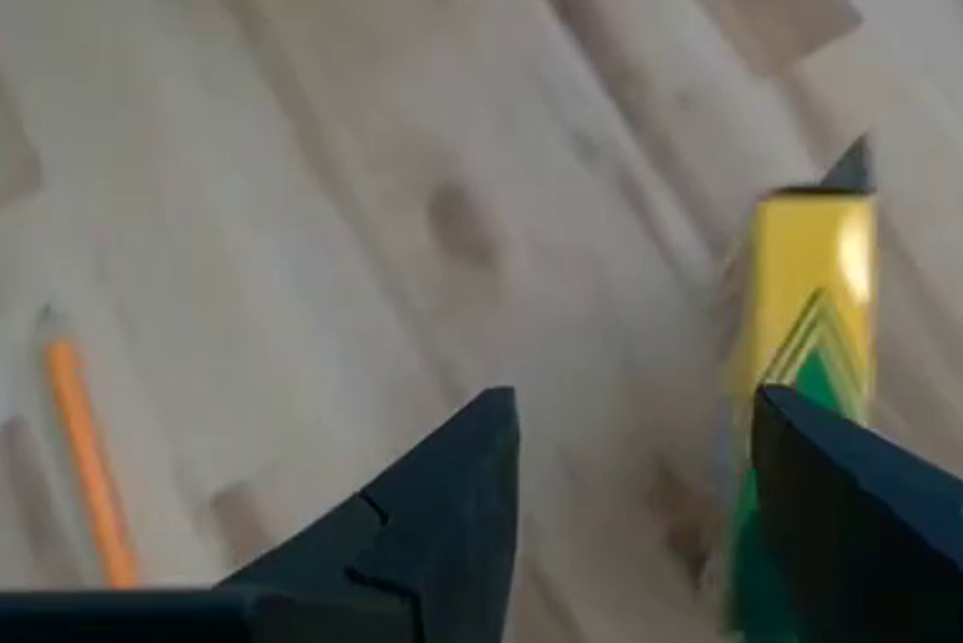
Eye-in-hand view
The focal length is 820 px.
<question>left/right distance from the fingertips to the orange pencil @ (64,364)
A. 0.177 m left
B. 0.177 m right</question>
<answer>A</answer>
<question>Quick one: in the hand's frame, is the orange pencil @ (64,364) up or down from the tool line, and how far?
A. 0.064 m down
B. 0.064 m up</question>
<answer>A</answer>
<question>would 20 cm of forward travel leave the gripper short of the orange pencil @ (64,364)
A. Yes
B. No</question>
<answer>B</answer>
